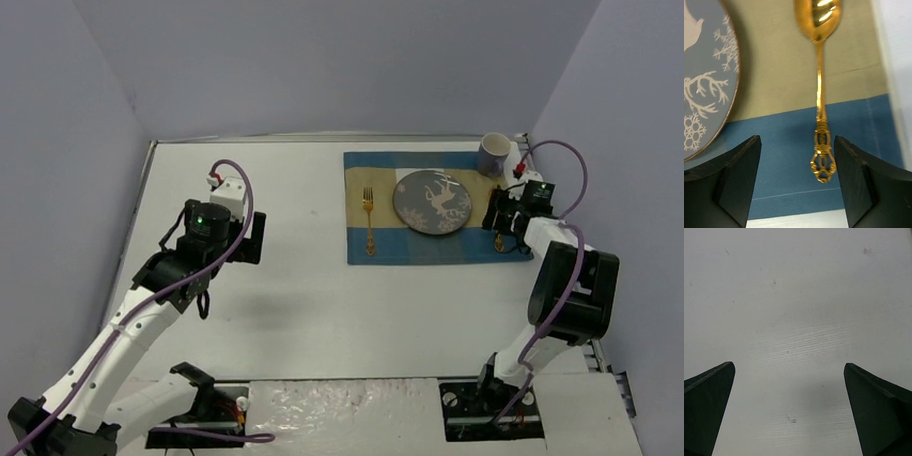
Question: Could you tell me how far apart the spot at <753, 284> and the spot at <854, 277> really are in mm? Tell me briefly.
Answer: Somewhere around 205 millimetres.

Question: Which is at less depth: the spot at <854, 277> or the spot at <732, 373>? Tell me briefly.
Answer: The spot at <732, 373>, I think.

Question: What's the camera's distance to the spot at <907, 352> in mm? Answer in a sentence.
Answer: Its depth is about 329 millimetres.

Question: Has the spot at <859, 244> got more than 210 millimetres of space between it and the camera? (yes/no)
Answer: Yes.

